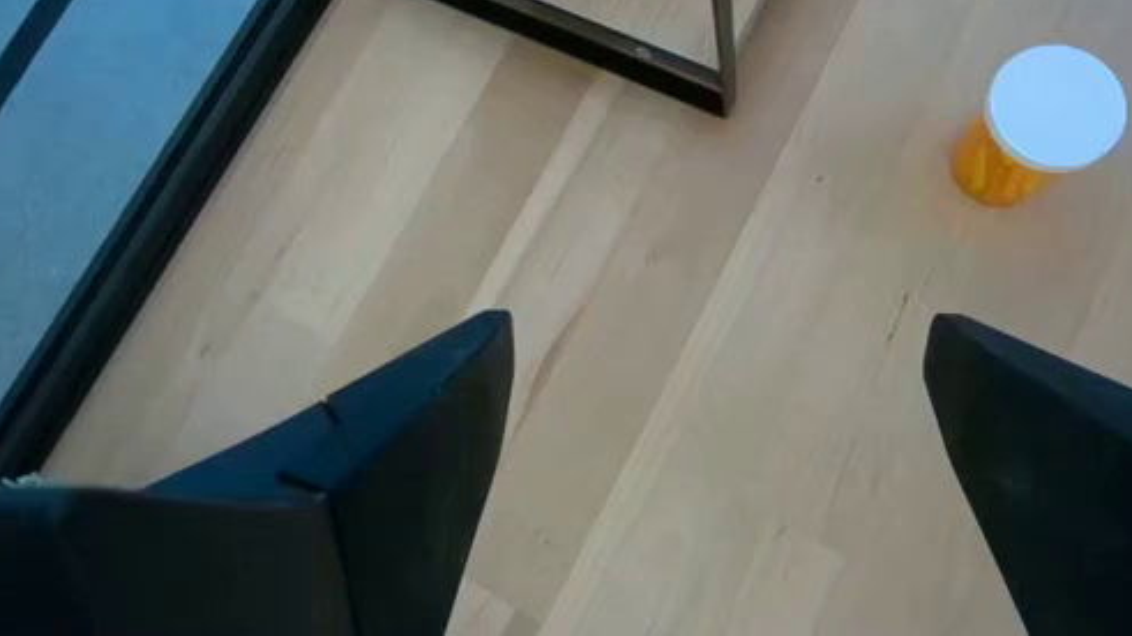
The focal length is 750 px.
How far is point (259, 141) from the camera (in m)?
0.367
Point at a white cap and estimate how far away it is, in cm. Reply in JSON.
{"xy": [1054, 102], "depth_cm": 25.9}
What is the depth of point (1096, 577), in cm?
7.2
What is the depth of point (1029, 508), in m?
0.081
